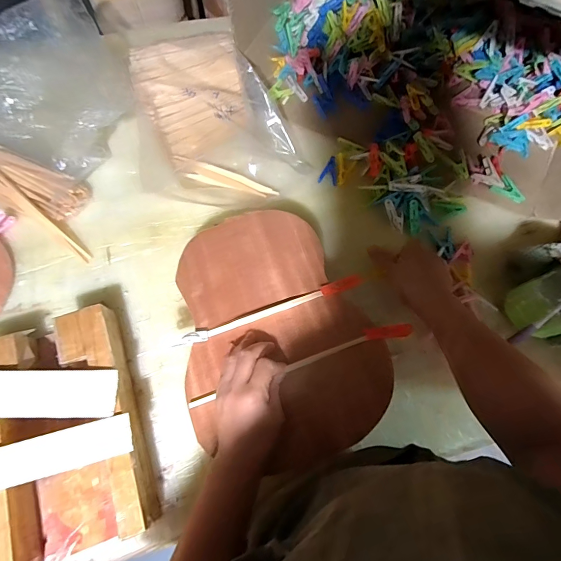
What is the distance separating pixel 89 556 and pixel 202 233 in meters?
0.420

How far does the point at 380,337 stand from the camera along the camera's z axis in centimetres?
45.4

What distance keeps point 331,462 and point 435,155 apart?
50.7cm

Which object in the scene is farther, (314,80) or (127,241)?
(314,80)

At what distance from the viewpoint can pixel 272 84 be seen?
682mm

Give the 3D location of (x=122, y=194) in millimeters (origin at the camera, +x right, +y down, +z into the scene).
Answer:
(-255, -138, 593)

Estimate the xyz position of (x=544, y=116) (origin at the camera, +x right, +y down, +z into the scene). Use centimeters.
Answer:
(46.4, -28.8, 64.7)

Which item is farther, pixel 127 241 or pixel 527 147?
pixel 527 147

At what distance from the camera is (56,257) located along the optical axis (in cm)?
55.7

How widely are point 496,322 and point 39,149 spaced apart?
0.737 meters

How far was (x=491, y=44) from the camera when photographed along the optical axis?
678mm

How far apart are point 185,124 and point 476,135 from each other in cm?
51.6

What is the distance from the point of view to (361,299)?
0.571 m

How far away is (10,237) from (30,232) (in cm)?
3.0

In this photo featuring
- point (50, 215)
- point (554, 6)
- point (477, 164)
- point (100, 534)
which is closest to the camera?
point (554, 6)

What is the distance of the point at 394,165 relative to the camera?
0.609m

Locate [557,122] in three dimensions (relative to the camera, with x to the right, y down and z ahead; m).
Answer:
(0.495, -0.282, 0.655)

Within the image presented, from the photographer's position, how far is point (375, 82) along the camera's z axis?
0.673 metres

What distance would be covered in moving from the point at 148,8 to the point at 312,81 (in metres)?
0.431

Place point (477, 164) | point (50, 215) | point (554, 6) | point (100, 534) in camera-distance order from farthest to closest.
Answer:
point (477, 164)
point (50, 215)
point (100, 534)
point (554, 6)

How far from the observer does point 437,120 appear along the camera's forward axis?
25.49 inches

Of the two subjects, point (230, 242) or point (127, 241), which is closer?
point (230, 242)

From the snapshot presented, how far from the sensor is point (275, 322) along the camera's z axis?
18.83 inches
